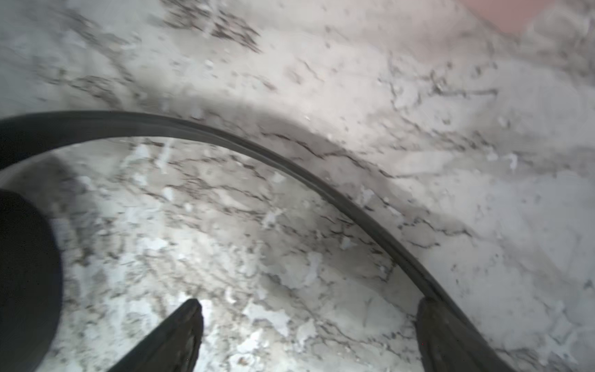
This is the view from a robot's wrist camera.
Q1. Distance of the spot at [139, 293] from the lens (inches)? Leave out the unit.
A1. 5.4

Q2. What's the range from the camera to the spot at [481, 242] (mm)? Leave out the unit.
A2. 119

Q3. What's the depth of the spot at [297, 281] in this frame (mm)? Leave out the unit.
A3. 128

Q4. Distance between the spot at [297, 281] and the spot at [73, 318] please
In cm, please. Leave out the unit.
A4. 13.4

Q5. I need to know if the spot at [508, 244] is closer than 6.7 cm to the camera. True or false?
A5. False.

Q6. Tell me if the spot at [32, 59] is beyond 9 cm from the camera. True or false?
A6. True.

